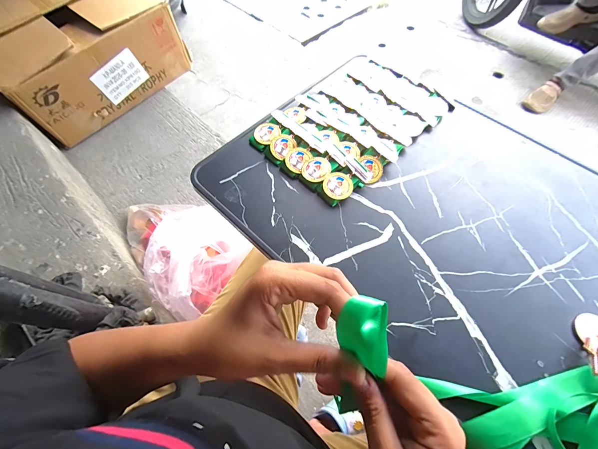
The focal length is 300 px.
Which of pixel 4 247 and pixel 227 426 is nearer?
pixel 227 426

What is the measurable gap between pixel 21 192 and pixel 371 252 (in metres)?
0.927

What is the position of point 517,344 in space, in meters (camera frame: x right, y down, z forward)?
(0.224, 0.123, 0.305)

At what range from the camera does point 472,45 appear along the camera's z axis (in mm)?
1904

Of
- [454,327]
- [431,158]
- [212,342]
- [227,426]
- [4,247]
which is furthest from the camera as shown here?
[4,247]

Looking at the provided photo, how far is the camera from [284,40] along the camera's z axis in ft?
6.120

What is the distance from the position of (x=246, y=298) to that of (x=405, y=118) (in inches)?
14.93

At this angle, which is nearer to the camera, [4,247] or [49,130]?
[4,247]

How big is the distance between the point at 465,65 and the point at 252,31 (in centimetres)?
134.5

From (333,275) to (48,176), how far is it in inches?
35.58

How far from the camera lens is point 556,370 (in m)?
0.291

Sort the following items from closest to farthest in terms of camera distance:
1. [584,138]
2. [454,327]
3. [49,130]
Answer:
[454,327], [49,130], [584,138]

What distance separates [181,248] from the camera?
0.680 meters

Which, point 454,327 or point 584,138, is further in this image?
point 584,138

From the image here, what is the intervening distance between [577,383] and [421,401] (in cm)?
22.2

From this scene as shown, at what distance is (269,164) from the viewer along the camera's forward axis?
16.36 inches

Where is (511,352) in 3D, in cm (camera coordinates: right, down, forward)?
(21.6, 12.9, 30.1)

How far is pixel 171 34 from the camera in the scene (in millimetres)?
1046

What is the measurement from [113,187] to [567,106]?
225.3cm

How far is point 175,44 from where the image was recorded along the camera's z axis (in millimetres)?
1076

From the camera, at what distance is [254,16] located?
1.971m

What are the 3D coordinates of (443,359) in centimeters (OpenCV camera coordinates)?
(14.5, 13.5, 29.7)

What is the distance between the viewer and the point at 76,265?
68.3 cm
